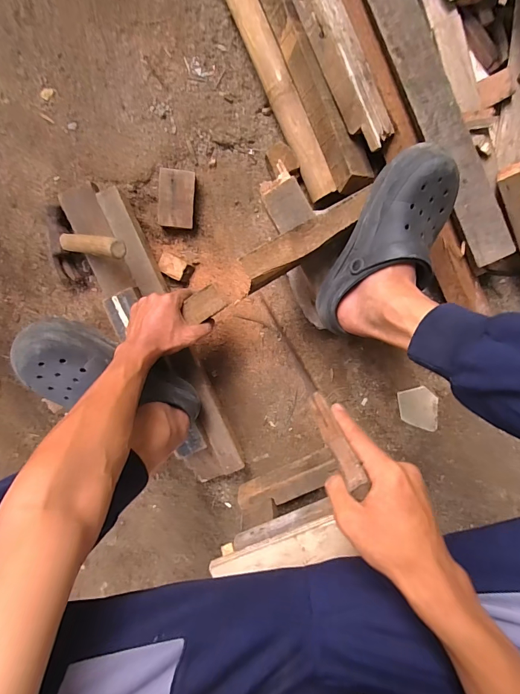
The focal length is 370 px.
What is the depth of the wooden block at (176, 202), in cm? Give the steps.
Opposite edges: (177, 169), (174, 229)
True span ≈ 10.7 cm
Span in the image = √((177 - 174)² + (229 - 169)²) = 60 px
Distance from the camera = focal length · true span / span in the image = 370 · 10.7 / 60 = 66.0 cm
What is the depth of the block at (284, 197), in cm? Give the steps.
Opposite edges: (278, 159), (311, 218)
True span ≈ 10.5 cm
Span in the image = √((311 - 278)² + (218 - 159)²) = 68 px
Distance from the camera = focal length · true span / span in the image = 370 · 10.5 / 68 = 57.1 cm
